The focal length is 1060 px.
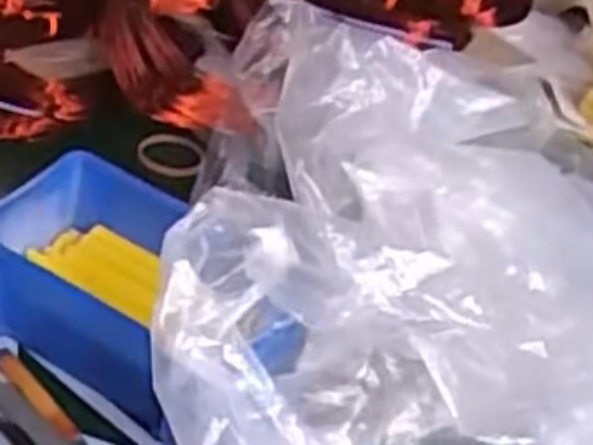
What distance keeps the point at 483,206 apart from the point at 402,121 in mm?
62

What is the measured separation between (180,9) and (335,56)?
28.3 cm

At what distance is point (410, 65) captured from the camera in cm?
55.1

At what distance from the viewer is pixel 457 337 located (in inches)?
16.88

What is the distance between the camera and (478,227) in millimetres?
514

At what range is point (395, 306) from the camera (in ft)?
1.405

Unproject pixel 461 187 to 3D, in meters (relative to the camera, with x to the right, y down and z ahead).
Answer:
(0.073, -0.017, 0.517)

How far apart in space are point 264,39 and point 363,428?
0.706ft

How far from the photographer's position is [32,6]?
76.7cm

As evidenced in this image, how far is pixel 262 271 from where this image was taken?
42.6 centimetres

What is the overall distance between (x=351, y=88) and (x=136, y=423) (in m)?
0.199

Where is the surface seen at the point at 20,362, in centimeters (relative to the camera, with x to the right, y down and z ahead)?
(-13.0, 6.7, 49.7)

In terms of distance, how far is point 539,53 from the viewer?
0.963 m

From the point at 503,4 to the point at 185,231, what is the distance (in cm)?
68.3

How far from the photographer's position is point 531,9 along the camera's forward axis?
103.0cm

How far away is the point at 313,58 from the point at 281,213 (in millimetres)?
146

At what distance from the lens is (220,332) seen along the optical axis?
0.418m

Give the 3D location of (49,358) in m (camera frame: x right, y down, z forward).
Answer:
(-0.116, 0.065, 0.501)
